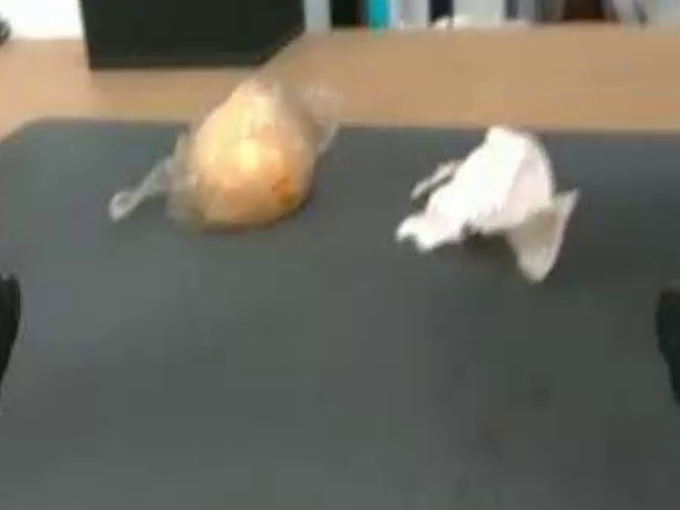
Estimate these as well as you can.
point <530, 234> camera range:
39.6cm
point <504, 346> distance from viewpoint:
35.2cm
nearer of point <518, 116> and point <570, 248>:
point <570, 248>
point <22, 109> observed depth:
72.4cm
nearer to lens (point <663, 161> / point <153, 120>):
point <663, 161>
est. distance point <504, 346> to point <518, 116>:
24.8cm
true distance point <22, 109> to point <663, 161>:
55.9cm
